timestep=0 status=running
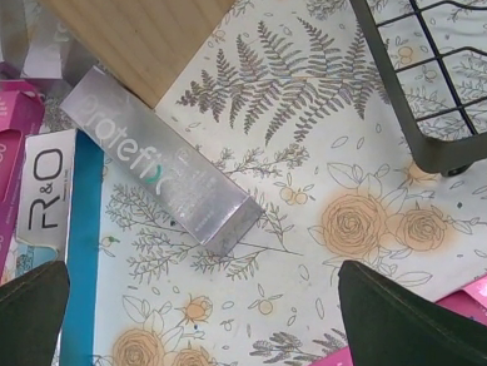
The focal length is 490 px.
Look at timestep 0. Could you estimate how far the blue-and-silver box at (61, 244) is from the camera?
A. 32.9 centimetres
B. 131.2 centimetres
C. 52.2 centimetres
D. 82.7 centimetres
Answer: A.
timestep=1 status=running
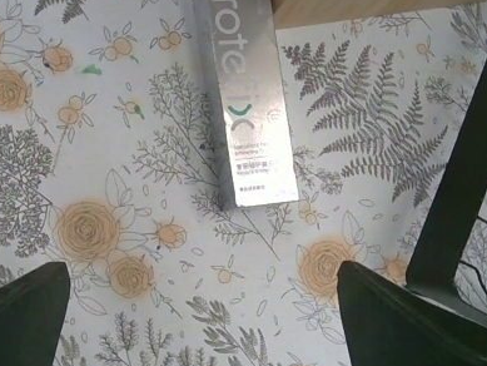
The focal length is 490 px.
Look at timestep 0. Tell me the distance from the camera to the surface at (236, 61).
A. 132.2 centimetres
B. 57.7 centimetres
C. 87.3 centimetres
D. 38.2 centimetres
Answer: D.
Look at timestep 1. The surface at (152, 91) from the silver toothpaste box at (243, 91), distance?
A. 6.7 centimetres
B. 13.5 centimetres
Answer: A.
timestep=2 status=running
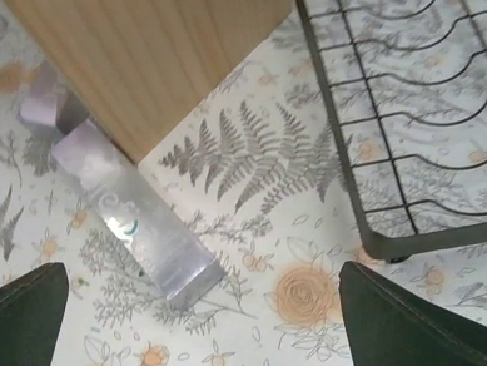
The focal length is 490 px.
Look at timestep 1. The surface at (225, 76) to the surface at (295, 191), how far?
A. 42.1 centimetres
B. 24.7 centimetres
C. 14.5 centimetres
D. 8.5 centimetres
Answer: D.
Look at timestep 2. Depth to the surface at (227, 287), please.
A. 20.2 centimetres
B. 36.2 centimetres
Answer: B.
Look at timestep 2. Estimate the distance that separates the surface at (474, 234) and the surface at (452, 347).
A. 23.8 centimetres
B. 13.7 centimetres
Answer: A.
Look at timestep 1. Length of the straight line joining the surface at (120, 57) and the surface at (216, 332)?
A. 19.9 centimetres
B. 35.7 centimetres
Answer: A.
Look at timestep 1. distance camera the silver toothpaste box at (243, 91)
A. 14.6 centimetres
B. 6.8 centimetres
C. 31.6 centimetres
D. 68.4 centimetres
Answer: C.
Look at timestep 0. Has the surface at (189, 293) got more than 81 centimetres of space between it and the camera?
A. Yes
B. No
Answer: B.
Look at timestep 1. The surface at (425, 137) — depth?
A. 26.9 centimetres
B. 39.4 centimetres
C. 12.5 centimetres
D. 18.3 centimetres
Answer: B.
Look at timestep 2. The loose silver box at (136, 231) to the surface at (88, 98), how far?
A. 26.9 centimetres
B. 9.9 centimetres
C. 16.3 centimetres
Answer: B.
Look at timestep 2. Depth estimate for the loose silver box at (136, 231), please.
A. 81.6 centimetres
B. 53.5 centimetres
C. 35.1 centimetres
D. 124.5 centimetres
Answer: C.
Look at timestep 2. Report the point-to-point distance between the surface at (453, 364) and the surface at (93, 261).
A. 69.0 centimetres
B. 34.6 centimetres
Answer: B.
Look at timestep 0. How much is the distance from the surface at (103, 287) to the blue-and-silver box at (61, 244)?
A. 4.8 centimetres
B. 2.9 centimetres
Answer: A.
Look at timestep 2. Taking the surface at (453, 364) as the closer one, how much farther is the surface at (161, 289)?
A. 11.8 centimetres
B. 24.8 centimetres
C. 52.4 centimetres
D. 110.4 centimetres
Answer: B.
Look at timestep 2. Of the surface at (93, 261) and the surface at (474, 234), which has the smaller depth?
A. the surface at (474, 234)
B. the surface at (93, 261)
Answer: A.
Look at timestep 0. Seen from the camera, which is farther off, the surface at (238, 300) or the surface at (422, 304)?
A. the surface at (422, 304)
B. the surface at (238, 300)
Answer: B.
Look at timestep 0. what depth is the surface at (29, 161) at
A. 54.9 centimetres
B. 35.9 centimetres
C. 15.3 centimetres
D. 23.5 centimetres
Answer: B.
